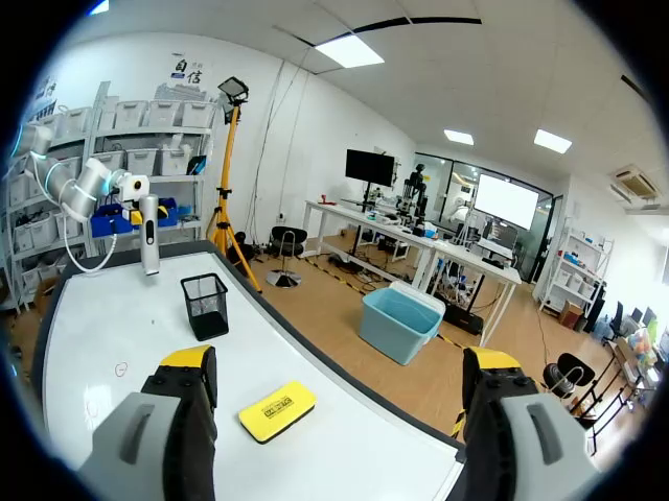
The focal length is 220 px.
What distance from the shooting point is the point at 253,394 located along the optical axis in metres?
0.267

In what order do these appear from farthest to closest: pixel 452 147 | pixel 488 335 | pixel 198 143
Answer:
pixel 452 147
pixel 198 143
pixel 488 335

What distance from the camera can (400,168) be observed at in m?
5.077

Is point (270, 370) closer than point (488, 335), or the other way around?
point (270, 370)

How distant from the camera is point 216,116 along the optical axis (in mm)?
1466

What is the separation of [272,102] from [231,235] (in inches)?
70.50

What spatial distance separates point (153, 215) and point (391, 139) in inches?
197.46

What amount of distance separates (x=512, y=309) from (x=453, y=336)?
5.404ft

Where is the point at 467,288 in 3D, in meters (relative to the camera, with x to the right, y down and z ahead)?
(1.735, 0.447, 2.611)

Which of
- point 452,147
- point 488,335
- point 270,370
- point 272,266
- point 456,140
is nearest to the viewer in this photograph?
point 270,370

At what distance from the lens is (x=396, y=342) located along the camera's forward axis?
1356 millimetres

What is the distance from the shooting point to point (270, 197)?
9.087 ft

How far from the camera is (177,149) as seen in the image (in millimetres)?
1289

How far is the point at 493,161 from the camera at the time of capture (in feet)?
13.668

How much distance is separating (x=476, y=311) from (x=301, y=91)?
371.6cm

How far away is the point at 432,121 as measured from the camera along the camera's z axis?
3.408 m

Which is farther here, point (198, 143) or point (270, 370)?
point (198, 143)

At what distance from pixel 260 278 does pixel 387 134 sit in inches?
156.44

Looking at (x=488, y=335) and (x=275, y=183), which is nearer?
(x=488, y=335)

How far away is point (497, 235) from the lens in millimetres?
1689

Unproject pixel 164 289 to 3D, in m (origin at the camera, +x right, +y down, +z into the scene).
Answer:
(-0.449, 0.087, 0.428)

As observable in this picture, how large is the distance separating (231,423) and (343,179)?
12.594 ft

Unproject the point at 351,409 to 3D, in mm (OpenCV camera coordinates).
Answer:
(18, 236, 277)
